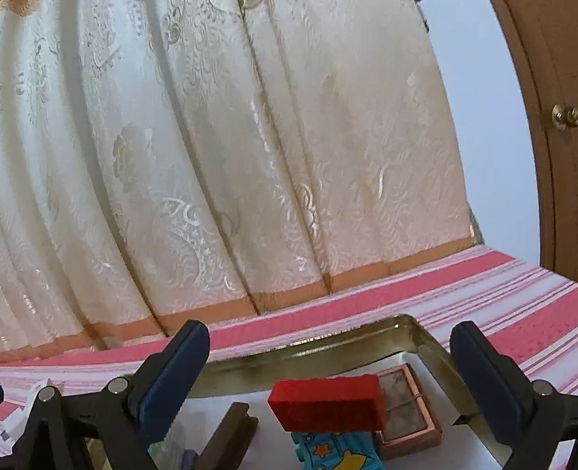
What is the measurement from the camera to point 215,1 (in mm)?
292

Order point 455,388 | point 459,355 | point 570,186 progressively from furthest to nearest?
point 570,186 → point 455,388 → point 459,355

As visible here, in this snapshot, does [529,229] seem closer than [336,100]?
No

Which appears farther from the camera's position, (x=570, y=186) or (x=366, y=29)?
(x=570, y=186)

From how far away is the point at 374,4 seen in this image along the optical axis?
0.30 m

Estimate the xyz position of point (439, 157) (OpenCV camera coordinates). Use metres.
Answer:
(0.211, -0.111, 0.369)

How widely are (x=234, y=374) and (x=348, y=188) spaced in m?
0.26

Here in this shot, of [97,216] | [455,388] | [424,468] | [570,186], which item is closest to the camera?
[424,468]

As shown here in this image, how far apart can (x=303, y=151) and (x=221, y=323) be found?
0.27 m

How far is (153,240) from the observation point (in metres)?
0.38

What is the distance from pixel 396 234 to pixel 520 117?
0.40 m

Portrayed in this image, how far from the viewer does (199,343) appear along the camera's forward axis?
0.325 feet

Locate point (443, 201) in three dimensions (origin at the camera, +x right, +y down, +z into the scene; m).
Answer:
(0.226, -0.050, 0.392)

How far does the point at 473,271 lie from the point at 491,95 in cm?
36.2

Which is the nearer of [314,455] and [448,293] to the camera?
[314,455]

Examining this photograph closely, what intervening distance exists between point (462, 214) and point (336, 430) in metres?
0.38

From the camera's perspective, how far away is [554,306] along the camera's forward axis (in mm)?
210

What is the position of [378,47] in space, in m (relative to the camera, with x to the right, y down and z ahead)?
(0.110, -0.248, 0.319)

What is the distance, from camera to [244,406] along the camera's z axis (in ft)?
0.65

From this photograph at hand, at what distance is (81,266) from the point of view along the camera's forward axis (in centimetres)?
38.4

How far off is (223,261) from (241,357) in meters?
0.18

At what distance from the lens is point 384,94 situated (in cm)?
34.0

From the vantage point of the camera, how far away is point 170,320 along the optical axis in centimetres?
41.5
